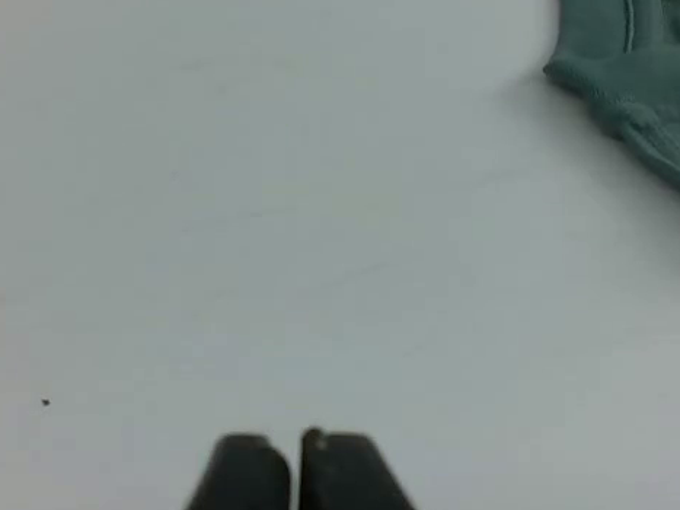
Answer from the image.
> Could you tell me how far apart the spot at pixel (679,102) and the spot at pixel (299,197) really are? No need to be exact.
Approximately 0.11m.
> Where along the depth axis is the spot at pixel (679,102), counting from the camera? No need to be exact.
Close to 0.37m.
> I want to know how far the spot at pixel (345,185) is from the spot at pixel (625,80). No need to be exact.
roughly 0.09m
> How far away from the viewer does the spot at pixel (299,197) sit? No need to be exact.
Its depth is about 0.35m.
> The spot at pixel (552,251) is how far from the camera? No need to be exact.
Close to 0.34m.
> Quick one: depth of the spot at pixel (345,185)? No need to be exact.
It's about 0.35m away.
